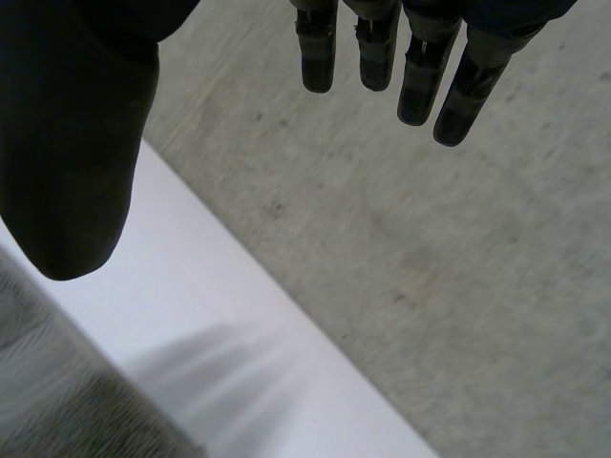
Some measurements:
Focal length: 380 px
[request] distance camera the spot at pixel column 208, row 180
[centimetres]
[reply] Approx. 56.7 centimetres.
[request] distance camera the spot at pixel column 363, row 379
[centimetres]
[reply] Approx. 47.9 centimetres.
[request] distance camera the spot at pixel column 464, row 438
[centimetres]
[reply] Approx. 44.7 centimetres.
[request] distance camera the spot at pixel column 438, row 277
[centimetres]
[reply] Approx. 46.2 centimetres.
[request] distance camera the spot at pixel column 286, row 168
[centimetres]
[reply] Approx. 52.8 centimetres.
